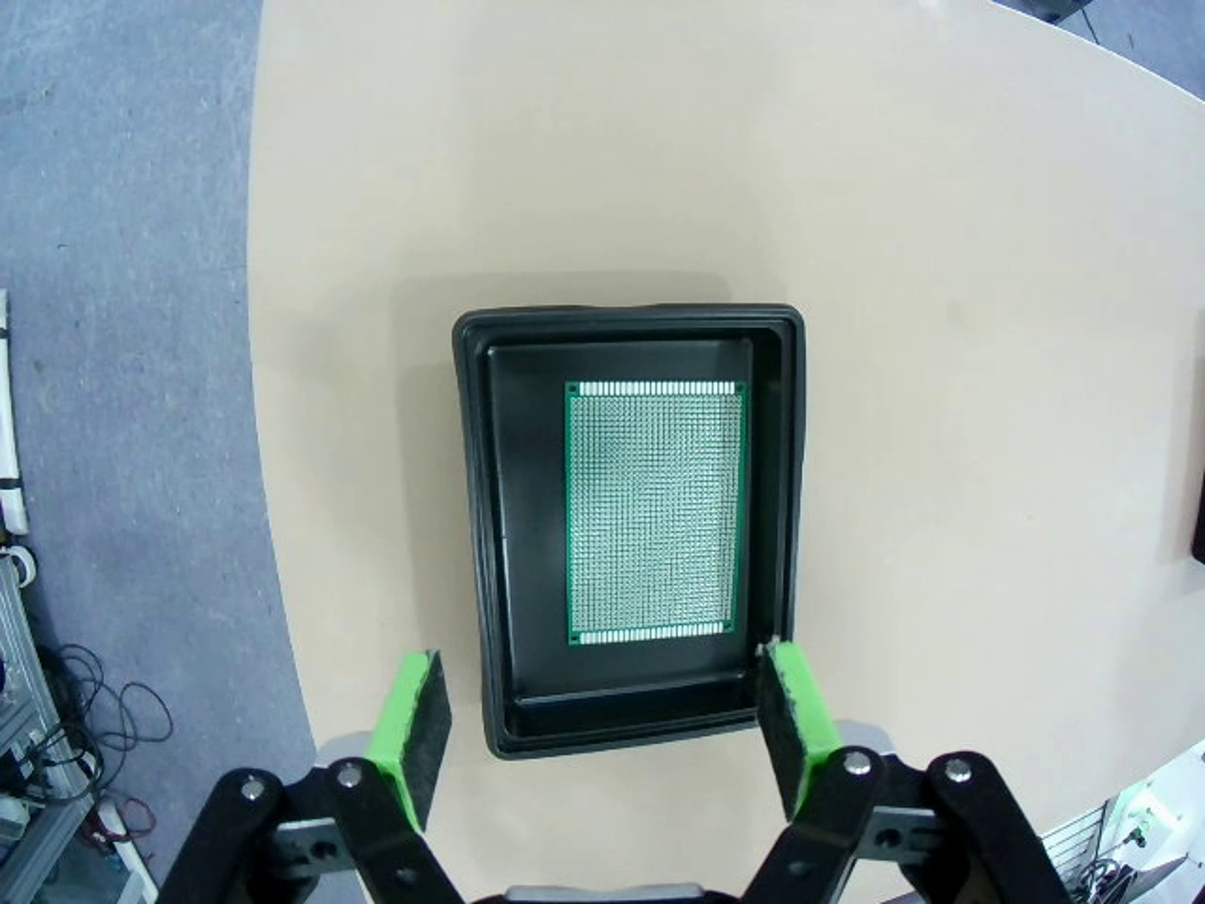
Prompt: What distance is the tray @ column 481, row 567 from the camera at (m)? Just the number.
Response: 0.261

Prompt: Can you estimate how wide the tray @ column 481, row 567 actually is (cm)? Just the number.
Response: 13.4

